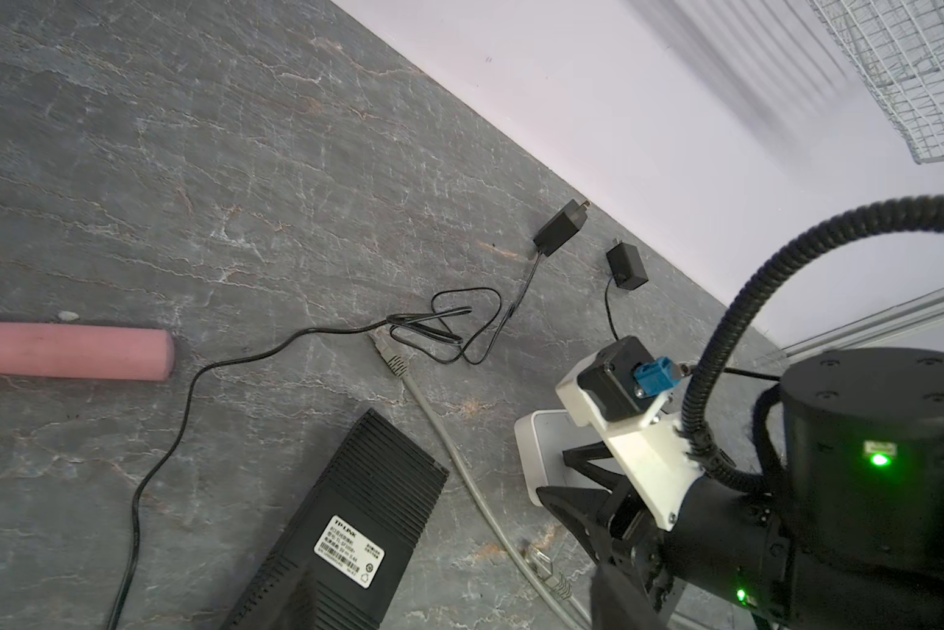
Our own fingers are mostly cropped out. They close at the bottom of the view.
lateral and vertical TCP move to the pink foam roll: 188 mm left; 11 mm up
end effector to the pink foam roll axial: 104 mm
